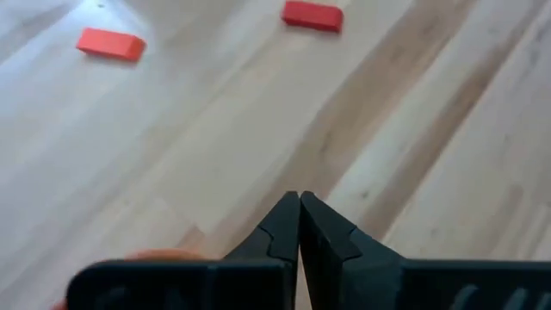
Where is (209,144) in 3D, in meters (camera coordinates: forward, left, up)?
(0.196, 0.048, 0.009)

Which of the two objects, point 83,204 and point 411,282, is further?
point 83,204

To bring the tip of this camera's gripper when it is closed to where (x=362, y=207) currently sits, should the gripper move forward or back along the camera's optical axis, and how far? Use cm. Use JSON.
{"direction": "forward", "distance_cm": 7.2}

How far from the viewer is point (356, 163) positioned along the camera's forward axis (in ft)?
0.628

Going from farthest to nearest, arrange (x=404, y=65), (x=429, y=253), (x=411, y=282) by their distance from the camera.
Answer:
1. (x=404, y=65)
2. (x=429, y=253)
3. (x=411, y=282)

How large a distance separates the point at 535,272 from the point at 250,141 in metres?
0.171

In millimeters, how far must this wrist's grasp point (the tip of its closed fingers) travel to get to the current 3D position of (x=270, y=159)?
86

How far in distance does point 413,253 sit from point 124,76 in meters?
0.241

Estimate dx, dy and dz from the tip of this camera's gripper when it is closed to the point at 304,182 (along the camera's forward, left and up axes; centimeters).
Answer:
(7.8, -0.8, 0.2)

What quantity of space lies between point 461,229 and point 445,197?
22 millimetres

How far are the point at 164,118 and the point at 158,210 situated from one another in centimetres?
6.7

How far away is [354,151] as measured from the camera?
0.194 meters

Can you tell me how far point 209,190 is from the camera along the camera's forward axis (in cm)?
18.6

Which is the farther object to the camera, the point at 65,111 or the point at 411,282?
the point at 65,111

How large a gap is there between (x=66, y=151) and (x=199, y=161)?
3.76 inches

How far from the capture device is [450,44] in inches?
8.74

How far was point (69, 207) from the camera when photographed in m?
0.183

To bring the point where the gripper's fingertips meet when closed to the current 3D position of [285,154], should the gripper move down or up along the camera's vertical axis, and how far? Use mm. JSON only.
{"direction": "up", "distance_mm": 21}

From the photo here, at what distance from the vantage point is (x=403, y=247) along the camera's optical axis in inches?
6.85

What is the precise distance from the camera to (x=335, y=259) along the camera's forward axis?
2.42 inches

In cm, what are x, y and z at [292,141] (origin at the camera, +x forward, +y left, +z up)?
(19.7, -1.0, 1.1)

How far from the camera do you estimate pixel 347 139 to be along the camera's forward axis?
19.7cm

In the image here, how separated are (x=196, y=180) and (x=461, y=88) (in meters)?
0.207

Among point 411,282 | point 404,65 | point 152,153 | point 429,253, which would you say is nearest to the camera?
point 411,282

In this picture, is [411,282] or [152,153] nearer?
[411,282]

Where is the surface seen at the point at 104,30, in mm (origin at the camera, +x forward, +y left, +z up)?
(225, 141, 104)

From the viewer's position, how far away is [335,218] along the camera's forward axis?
80 millimetres
